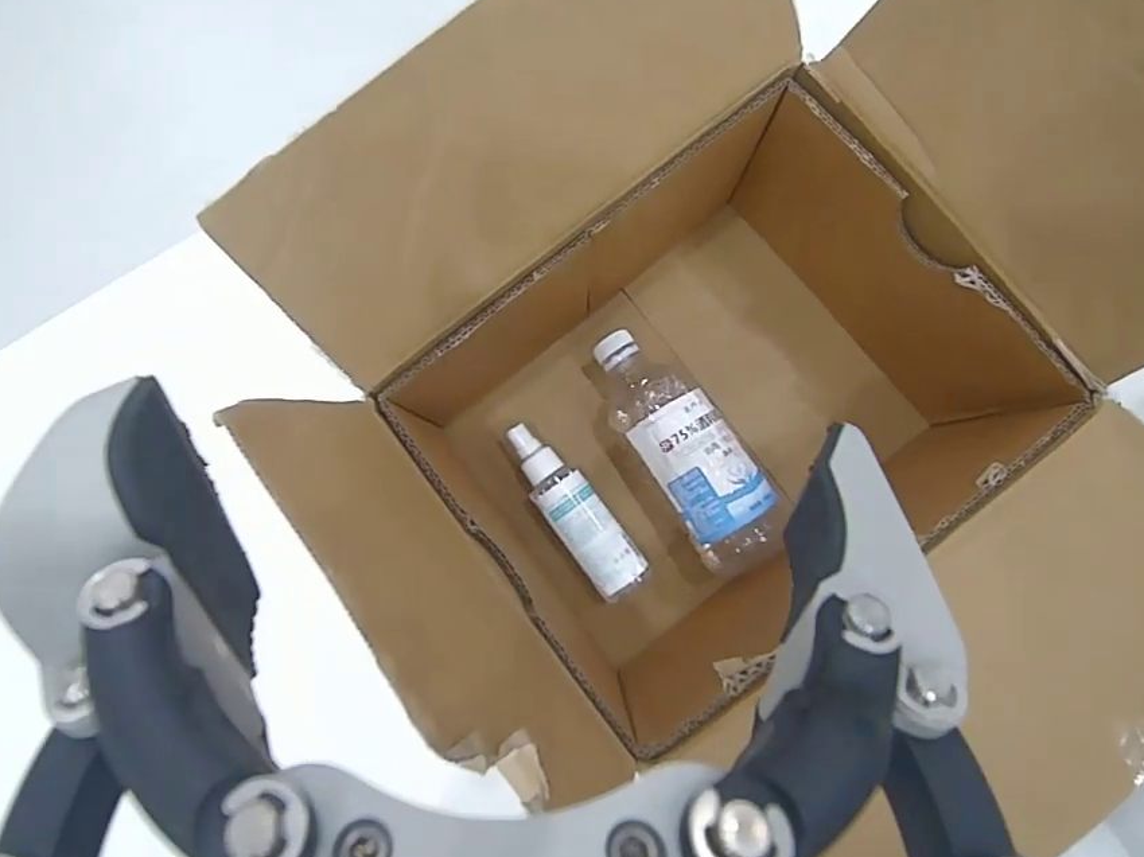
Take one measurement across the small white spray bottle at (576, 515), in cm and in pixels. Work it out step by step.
Physical size ≈ 13.7 cm
Opposite edges: (510, 427), (630, 587)
Apparent size = √((630 - 510)² + (587 - 427)²) = 200 px
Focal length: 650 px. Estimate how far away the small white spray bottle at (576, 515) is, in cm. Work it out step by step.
Depth = focal length · physical size / apparent size = 650 · 13.7 / 200 = 44.5 cm
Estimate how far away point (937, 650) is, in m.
0.086
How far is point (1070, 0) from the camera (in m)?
0.269
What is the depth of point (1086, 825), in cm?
23.4
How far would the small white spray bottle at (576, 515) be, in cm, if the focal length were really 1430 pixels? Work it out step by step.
Depth = focal length · physical size / apparent size = 1430 · 13.7 / 200 = 98.0 cm
